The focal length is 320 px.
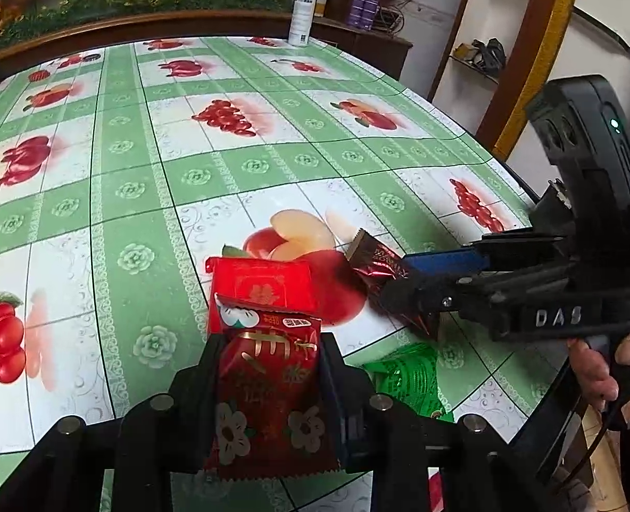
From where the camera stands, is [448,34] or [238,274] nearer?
[238,274]

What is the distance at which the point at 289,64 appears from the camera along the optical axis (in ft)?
1.57

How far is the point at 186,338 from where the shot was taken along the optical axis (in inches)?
5.70

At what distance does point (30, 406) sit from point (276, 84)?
444mm

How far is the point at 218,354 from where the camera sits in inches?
3.84

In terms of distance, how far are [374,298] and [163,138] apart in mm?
226

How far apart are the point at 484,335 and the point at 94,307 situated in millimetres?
243

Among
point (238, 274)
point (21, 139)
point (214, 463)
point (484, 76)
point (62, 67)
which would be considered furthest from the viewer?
point (484, 76)

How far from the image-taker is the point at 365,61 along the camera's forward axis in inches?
55.33

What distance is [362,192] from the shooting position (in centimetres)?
26.3

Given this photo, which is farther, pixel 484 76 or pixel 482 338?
pixel 484 76

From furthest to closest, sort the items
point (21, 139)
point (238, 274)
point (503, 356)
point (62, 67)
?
point (62, 67) → point (21, 139) → point (503, 356) → point (238, 274)

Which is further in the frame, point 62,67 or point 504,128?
point 504,128

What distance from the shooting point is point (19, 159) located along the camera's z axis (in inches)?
7.68

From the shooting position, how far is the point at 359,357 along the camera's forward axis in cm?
16.3

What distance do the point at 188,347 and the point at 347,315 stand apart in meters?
0.09

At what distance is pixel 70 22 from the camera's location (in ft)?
2.27

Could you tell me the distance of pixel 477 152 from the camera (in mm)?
405

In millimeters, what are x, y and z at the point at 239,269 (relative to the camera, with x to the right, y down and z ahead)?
(-39, 7, 160)

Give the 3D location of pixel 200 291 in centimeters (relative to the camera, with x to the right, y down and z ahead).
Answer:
(-6.2, 1.9, 16.4)

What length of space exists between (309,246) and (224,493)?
15.1 centimetres

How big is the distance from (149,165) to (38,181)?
0.10 m

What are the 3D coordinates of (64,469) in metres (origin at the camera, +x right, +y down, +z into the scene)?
(-0.052, 0.048, 0.041)
